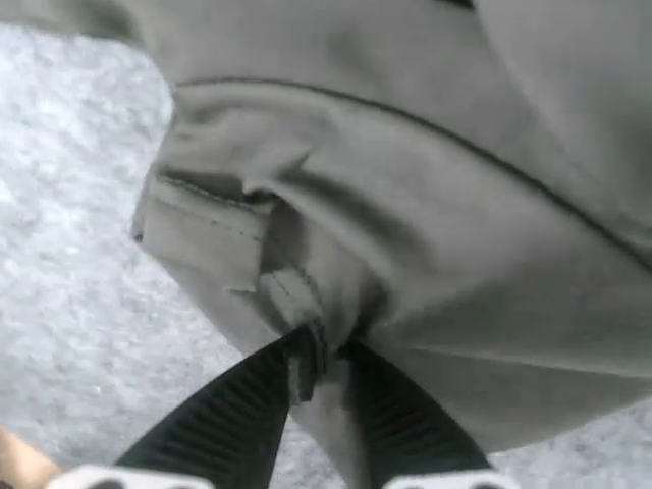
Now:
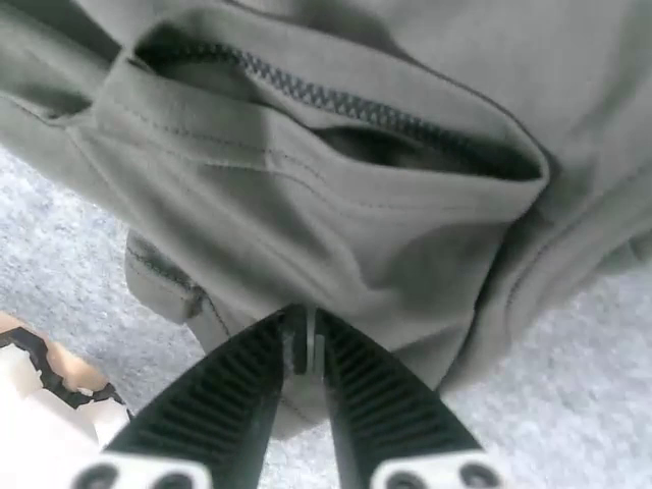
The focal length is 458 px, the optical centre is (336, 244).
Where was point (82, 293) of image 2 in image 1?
[65, 358]
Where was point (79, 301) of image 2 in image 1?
[60, 370]
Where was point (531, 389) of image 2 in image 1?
out of view
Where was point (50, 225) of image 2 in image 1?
[31, 253]
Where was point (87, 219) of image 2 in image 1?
[92, 242]
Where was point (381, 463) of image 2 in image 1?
on the gripper
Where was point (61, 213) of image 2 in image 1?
[53, 234]
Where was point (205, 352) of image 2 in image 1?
hidden
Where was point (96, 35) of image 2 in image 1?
out of view
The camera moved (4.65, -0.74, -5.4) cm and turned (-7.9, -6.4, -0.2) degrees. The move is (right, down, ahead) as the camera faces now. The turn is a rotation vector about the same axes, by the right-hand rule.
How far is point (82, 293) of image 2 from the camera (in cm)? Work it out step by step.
In image 1: (65, 358)
Lens distortion: small
Corrected for the turn = (65, 358) rotated by (7.9, 6.4, 0.2) degrees = (135, 288)
Parallax in x = 135 - 82 = 53 px
Pixels from centre = 135 - 336 = -201 px
Depth = (focal length * move right - pixels from centre * move ahead) / parallax = (458 * 4.65 - (-201) * (-5.4)) / 53 = (2129.7 - 1085.4) / 53 = 1044.3 / 53 = 19.7 cm
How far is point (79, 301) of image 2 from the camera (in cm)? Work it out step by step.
In image 1: (60, 370)
Lens distortion: small
Corrected for the turn = (60, 370) rotated by (7.9, 6.4, 0.2) degrees = (131, 298)
Parallax in x = 131 - 79 = 52 px
Pixels from centre = 131 - 336 = -205 px
Depth = (focal length * move right - pixels from centre * move ahead) / parallax = (458 * 4.65 - (-205) * (-5.4)) / 52 = (2129.7 - 1107) / 52 = 1022.7 / 52 = 19.7 cm
